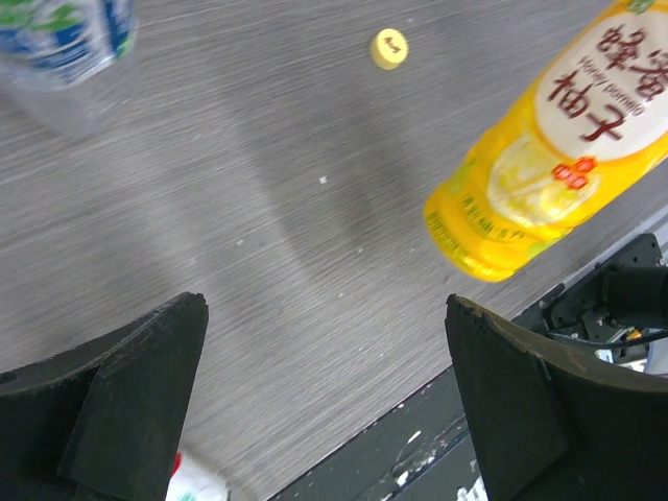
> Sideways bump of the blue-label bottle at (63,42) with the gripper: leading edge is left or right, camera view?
left
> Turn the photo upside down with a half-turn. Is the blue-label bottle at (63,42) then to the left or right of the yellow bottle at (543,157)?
right
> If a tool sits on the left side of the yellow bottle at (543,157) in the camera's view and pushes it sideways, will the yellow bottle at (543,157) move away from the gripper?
yes
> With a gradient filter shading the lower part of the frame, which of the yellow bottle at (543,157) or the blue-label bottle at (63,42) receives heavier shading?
the yellow bottle
